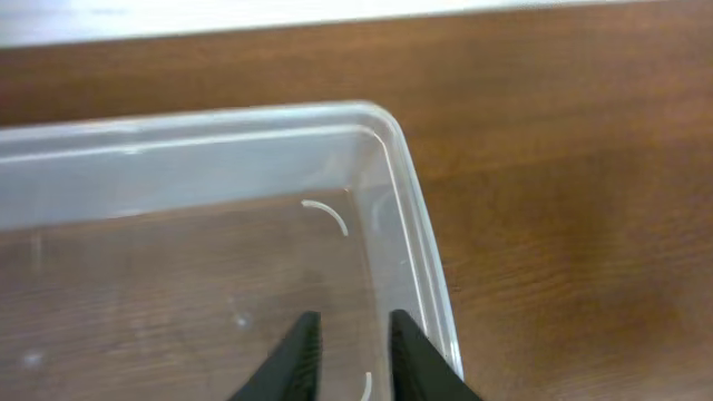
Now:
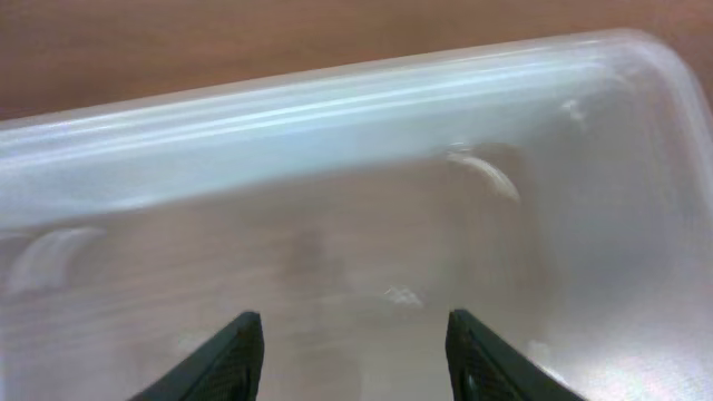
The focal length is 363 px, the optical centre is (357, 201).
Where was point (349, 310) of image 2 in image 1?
hidden
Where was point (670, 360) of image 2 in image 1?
out of view
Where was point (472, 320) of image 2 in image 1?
on the gripper
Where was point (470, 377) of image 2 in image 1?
on the gripper
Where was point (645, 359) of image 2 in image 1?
out of view
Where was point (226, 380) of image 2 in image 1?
on the gripper
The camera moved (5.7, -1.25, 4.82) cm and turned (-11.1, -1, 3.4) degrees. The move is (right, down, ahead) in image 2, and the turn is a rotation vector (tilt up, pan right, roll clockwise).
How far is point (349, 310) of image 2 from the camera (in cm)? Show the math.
In image 1: hidden, so can't triangulate
Depth ≈ 21.0 cm
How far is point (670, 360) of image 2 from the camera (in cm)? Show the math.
In image 1: out of view, so can't triangulate
Depth ≈ 22.4 cm
